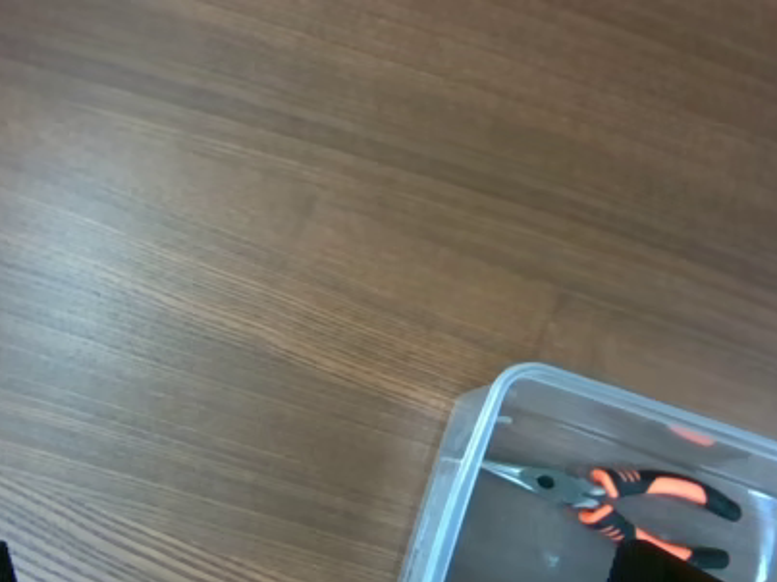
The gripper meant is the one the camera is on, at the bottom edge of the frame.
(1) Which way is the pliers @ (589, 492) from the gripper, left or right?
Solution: Right.
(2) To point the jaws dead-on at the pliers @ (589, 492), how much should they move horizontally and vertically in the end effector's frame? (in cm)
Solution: Right: 16.4 cm, then down: 17.3 cm.
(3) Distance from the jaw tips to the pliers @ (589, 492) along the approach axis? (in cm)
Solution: 23.1 cm.
